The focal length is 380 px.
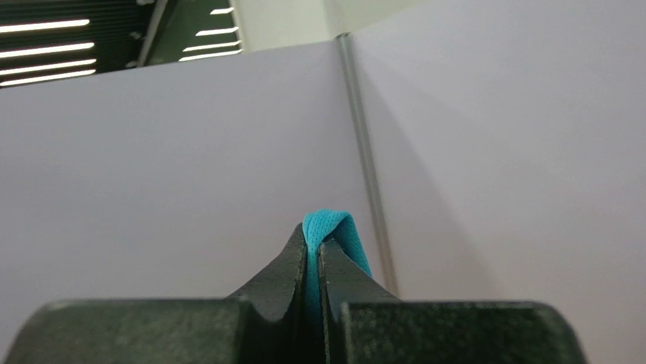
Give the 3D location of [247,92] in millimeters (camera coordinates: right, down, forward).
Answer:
(-165, -195, 815)

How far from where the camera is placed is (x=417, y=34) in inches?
28.76

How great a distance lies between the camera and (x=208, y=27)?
3.482m

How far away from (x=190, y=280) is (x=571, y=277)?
70.4cm

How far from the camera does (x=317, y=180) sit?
0.900 metres

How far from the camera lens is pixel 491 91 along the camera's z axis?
0.626 meters

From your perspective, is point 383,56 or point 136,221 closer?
point 136,221

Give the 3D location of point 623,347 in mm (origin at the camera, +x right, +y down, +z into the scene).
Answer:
(432, 237, 543)

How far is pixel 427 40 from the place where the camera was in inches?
28.14

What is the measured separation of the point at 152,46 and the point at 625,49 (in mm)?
4197

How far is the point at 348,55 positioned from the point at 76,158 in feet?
2.037

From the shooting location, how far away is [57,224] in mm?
690

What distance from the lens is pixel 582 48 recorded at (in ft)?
1.638

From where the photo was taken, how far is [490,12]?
59.7 centimetres

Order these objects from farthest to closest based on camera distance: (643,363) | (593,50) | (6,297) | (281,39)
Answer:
1. (281,39)
2. (6,297)
3. (643,363)
4. (593,50)

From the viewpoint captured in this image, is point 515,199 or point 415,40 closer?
point 515,199

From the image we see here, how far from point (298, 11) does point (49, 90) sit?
4.157ft

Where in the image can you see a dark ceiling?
[125, 31]
